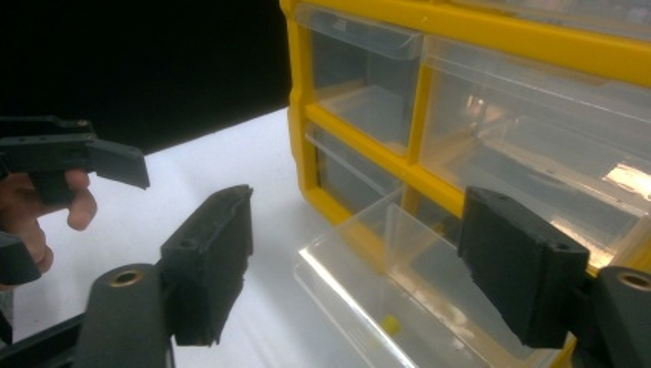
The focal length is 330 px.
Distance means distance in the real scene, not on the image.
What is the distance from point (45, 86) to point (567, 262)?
0.497 meters

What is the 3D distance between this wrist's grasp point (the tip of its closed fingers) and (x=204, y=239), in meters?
0.056

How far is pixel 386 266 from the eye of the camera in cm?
26.0

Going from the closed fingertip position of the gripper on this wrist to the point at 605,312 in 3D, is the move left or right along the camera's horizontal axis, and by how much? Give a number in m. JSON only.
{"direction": "right", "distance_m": 0.041}

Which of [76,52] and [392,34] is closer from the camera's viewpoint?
[392,34]

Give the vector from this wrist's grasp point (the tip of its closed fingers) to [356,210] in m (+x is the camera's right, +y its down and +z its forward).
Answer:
(0.021, 0.019, 0.199)

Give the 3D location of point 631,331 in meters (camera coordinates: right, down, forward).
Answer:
(0.047, 0.023, 0.051)

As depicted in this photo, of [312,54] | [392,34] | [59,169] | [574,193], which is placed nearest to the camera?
[574,193]

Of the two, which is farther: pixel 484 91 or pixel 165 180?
pixel 165 180

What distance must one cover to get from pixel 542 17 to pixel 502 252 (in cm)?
11.0

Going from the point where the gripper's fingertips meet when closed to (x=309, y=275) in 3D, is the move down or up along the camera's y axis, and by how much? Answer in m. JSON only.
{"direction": "down", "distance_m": 0.043}

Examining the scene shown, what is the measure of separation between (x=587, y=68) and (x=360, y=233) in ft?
0.463

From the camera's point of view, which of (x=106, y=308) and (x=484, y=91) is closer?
(x=106, y=308)

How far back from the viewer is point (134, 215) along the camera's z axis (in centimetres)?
36.6

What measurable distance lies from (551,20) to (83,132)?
0.268m

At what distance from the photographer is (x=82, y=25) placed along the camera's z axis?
0.367 meters

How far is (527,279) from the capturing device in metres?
0.075

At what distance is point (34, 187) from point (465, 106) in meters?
0.272

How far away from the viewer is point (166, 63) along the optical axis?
0.431 meters

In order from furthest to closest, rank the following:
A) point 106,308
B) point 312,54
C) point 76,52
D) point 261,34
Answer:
point 261,34 → point 76,52 → point 312,54 → point 106,308

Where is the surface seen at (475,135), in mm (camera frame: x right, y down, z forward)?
(81, -26, 179)

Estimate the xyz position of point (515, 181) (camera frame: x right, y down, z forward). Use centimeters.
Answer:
(9.8, -0.1, 17.1)

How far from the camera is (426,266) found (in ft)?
0.724

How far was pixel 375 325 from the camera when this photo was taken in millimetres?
151

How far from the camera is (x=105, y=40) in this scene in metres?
0.384

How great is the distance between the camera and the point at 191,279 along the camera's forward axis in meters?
0.066

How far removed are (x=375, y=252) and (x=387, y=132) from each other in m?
0.085
